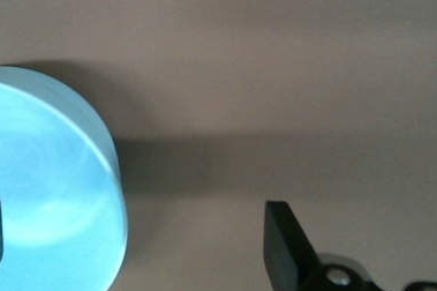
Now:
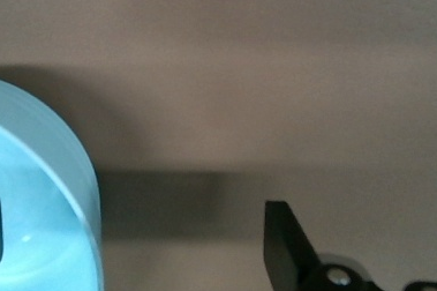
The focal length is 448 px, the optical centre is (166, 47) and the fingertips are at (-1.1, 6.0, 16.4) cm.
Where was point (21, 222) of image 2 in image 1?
[53, 189]
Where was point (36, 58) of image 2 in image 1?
[67, 52]
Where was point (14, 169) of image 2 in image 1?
[48, 145]
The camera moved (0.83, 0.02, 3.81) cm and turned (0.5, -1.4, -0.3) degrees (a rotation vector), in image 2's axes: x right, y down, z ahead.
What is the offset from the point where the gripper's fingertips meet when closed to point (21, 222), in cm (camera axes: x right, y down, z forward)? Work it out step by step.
Same point in image 1: (53, 189)
Lens distortion: small
Without the rotation = (53, 189) rotated by (-0.5, 1.4, 0.3) degrees = (64, 192)
Shift in x = 64 - 21 = 43 px
Pixels from centre = 64 - 166 = -102 px
Depth = (focal length * move right - pixels from centre * move ahead) / shift = (448 * 0.83 - (-102) * 3.81) / 43 = (371.84 - (-388.62)) / 43 = 760.46 / 43 = 17.7 cm
Right of the camera = (x - centre x) * depth / focal length = (21 - 166) * 17.7 / 448 = -5.7 cm
Down from the camera = (y - centre y) * depth / focal length = (222 - 47) * 17.7 / 448 = 6.9 cm
From the fingertips = (right, down, depth) - fingertips = (-5.7, 6.9, 17.7) - (-1.1, 6.0, 16.4) = (-4.6, 0.9, 1.3) cm
Between the fingers? maybe
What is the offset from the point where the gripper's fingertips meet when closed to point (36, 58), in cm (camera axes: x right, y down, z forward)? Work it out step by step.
Same point in image 1: (67, 52)
Lens distortion: small
Without the rotation = (67, 52) rotated by (-0.5, 1.4, 0.3) degrees = (78, 55)
Shift in x = 78 - 36 = 42 px
Pixels from centre = 78 - 166 = -88 px
Depth = (focal length * move right - pixels from centre * move ahead) / shift = (448 * 0.83 - (-88) * 3.81) / 42 = (371.84 - (-335.28)) / 42 = 707.12 / 42 = 16.8 cm
Right of the camera = (x - centre x) * depth / focal length = (36 - 166) * 16.8 / 448 = -4.9 cm
Down from the camera = (y - centre y) * depth / focal length = (58 - 47) * 16.8 / 448 = 0.4 cm
From the fingertips = (right, down, depth) - fingertips = (-4.9, 0.4, 16.8) - (-1.1, 6.0, 16.4) = (-3.8, -5.6, 0.4) cm
Between the fingers? no
